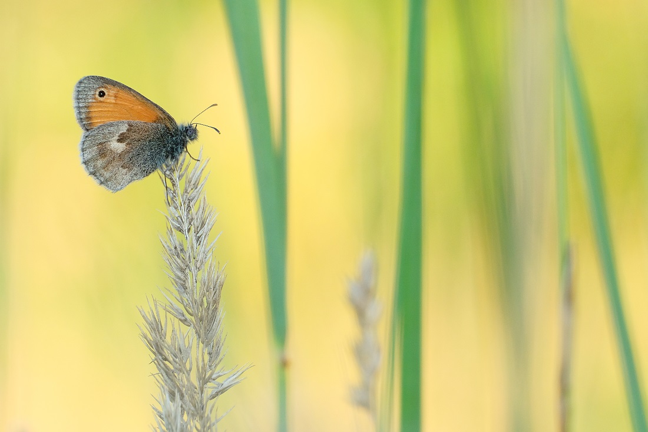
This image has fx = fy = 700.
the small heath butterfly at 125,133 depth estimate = 0.114 m
